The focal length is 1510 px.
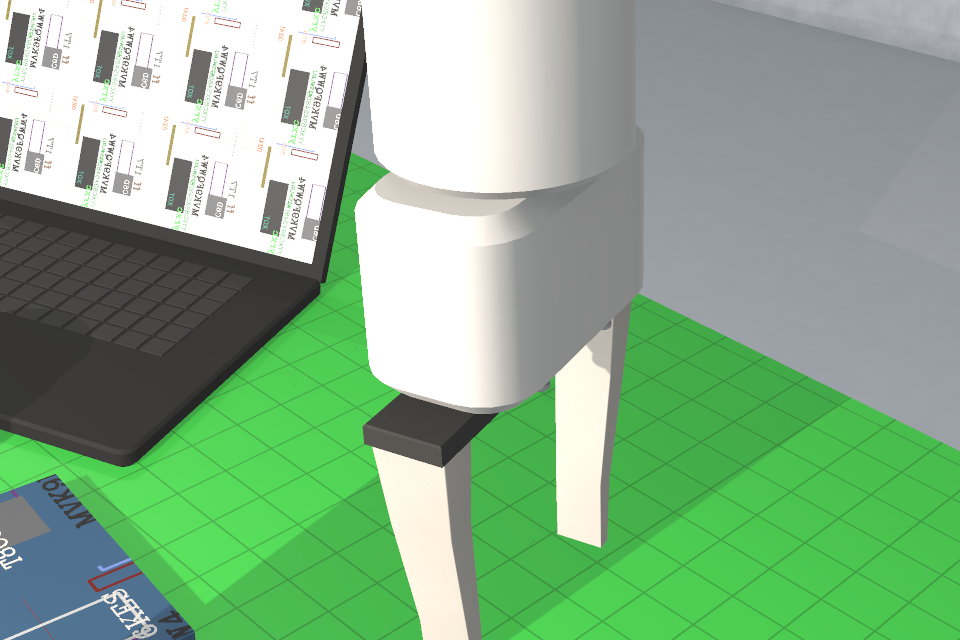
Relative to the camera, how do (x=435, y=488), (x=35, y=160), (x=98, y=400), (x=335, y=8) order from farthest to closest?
1. (x=35, y=160)
2. (x=335, y=8)
3. (x=98, y=400)
4. (x=435, y=488)

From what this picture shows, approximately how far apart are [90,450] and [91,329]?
4.98 inches

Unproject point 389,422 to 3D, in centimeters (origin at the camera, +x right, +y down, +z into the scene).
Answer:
(-2.1, 2.4, 35.7)

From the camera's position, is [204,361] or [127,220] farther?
[127,220]

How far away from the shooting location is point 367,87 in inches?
124.21

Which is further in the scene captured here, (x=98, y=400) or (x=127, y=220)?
(x=127, y=220)

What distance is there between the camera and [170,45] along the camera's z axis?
1068 mm

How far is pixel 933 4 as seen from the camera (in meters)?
3.414

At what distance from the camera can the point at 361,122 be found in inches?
117.94

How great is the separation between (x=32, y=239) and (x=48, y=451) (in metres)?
0.245

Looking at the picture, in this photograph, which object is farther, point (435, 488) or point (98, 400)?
point (98, 400)

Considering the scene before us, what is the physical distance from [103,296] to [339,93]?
0.209 m

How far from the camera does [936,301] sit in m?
2.463

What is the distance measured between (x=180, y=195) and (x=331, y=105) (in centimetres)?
13.3

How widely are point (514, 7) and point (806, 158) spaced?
270.4 centimetres

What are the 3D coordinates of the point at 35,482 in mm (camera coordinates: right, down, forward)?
(-242, 89, 824)

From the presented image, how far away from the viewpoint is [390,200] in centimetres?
34.3

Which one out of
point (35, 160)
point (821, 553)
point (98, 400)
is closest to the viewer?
point (821, 553)

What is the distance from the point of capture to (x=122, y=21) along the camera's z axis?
42.53 inches

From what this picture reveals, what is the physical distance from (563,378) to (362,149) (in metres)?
2.482

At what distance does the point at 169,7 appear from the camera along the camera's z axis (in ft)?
3.499

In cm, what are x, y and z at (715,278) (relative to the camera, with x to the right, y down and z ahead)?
(38.9, -6.9, 249.9)

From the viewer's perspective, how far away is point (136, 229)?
1.085m
